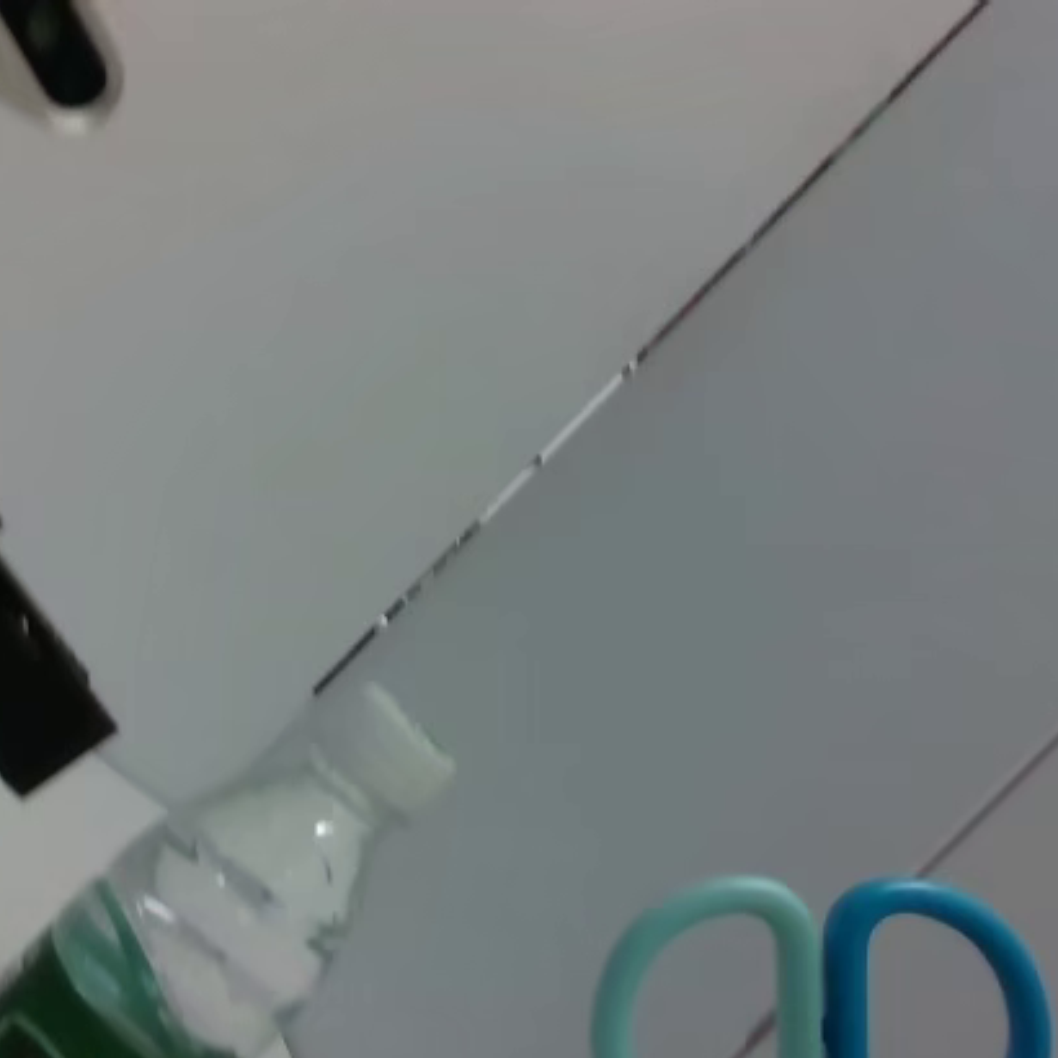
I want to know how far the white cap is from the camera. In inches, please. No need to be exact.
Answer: 14 inches
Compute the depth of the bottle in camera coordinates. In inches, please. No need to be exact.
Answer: 14 inches
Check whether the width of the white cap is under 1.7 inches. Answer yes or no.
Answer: yes
